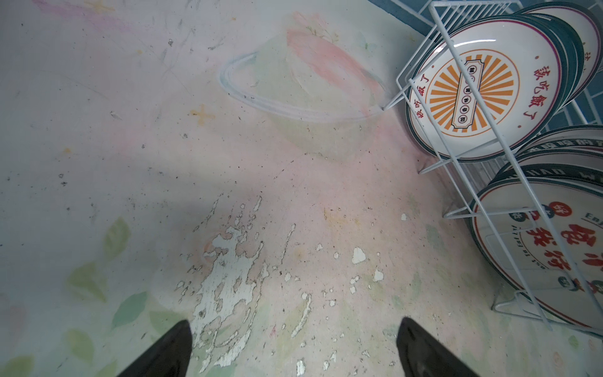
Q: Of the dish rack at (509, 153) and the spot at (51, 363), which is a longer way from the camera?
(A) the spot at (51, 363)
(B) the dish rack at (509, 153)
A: (B)
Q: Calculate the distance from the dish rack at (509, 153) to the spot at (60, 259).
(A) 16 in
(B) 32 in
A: (A)
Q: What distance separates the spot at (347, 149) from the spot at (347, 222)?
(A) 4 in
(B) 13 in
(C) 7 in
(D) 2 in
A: (A)
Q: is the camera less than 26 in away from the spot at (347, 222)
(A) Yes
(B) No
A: (A)
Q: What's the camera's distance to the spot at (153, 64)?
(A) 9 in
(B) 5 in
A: (A)
